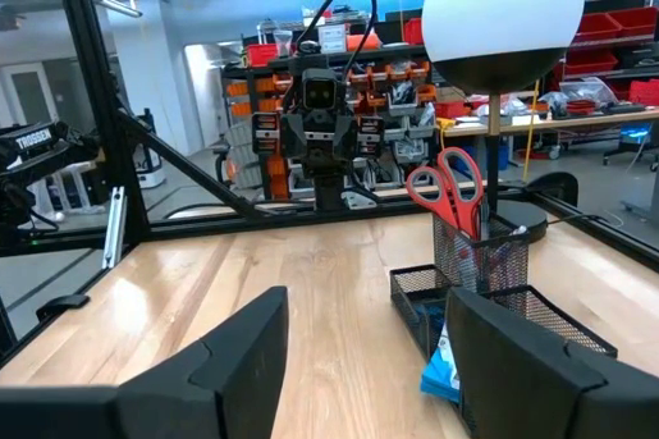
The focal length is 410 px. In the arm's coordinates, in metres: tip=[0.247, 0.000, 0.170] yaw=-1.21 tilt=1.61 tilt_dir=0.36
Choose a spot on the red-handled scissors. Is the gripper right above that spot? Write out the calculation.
Red-handled scissors: at (458, 210)
Spot straight below the gripper: below the picture
Offset right in the picture ≈ 0.120 m
Offset up in the picture ≈ 0.314 m
Picture right, in the arm's axes = (cos(yaw), sin(yaw)) = (cos(-1.21), sin(-1.21)) = (0.353, -0.936)
Picture up, in the arm's axes = (-sin(yaw), cos(yaw)) = (0.936, 0.353)
Move = offset right * picture right + offset up * picture up = 0.120 * (0.353, -0.936) + 0.314 * (0.936, 0.353) = (0.336, -0.001) m
Target = tip + move = (0.247, 0.000) + (0.336, -0.001) = (0.583, -0.001) m
Length of the move = sqrt(0.336^2 + (-0.001)^2) = 0.336 m
Lined up (within 0.02 m)? 0.336 >= 0.02, so no
